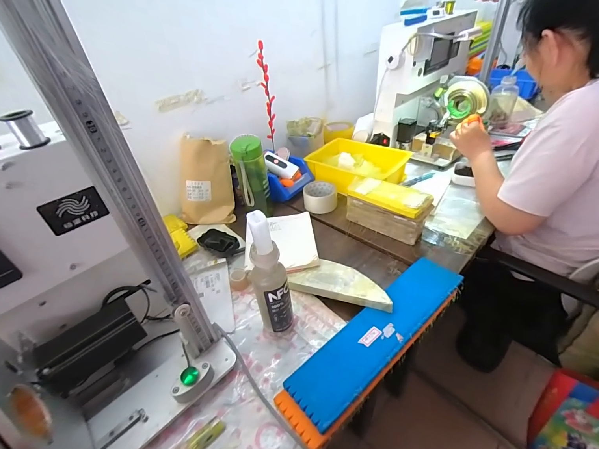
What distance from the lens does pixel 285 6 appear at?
779mm

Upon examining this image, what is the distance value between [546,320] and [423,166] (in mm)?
465

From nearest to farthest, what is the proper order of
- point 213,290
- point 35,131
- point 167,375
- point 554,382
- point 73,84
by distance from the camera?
point 73,84, point 35,131, point 167,375, point 213,290, point 554,382

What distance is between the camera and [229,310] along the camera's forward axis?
0.534 meters

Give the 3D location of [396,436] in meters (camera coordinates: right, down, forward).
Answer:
(0.316, 0.696, 0.965)

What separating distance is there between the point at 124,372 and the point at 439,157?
34.65 inches

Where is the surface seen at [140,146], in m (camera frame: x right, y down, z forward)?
(-0.351, -0.171, 0.642)

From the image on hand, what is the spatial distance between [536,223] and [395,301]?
339 mm

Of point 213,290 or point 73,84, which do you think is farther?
point 213,290

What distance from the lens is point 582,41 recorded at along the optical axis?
0.529m

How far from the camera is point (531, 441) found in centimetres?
73.8

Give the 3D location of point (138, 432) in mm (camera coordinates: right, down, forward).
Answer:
(-209, 271, 373)

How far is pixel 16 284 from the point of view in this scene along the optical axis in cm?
32.0

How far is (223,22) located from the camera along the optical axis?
2.222 ft

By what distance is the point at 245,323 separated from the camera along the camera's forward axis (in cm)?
51.7

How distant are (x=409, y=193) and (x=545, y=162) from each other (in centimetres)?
22.3

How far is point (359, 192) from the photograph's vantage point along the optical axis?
63.7 centimetres

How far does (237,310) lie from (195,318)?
0.130 meters

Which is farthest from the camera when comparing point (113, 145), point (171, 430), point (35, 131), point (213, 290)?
point (213, 290)

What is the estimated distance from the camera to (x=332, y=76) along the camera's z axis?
965 millimetres

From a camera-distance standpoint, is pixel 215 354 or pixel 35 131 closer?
pixel 35 131

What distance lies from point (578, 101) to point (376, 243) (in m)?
0.399

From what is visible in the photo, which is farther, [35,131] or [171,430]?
[171,430]
